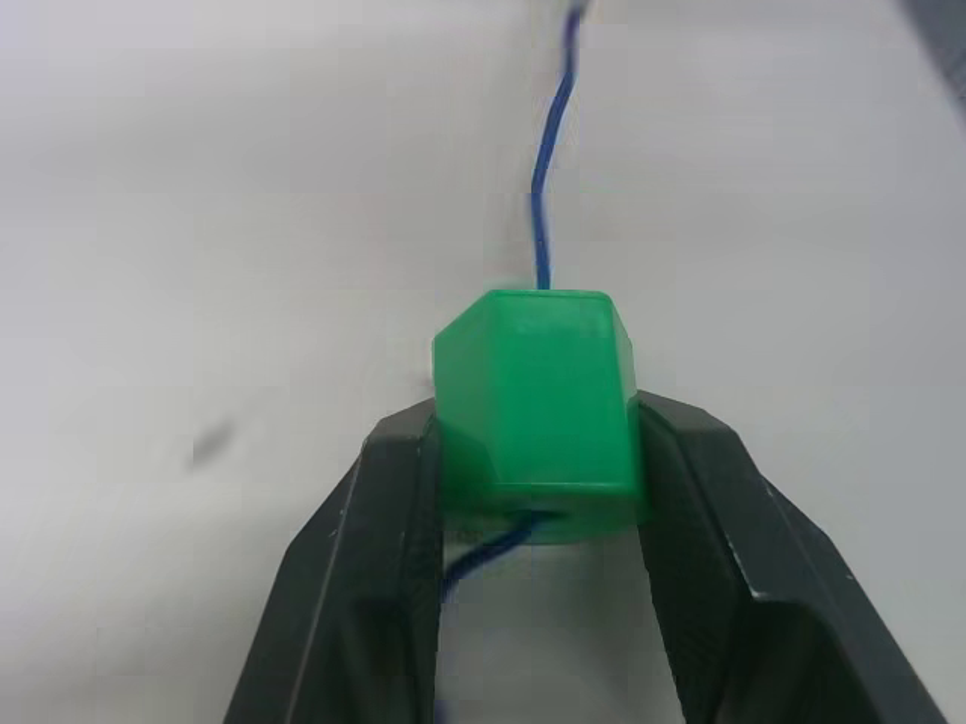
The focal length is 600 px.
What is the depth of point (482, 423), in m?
0.081
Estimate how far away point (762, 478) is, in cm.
6.7
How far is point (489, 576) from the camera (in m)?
0.090
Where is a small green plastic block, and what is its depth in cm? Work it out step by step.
Pixel: (532, 365)
Edges: (529, 292), (547, 540)
Apparent span = sqrt((547 - 529)**2 + (540 - 292)**2) = 249 px
Physical span ~ 3.7 cm
Depth = focal length * physical span / apparent span = 600 * 3.7 / 249 = 8.9 cm
